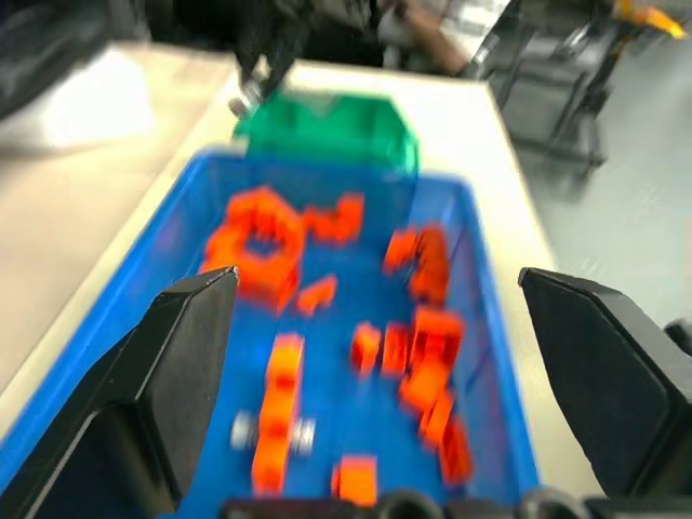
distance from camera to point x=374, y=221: 0.379 m
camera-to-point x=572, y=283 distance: 0.082 m
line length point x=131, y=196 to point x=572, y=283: 0.401 m
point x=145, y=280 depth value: 0.265 m
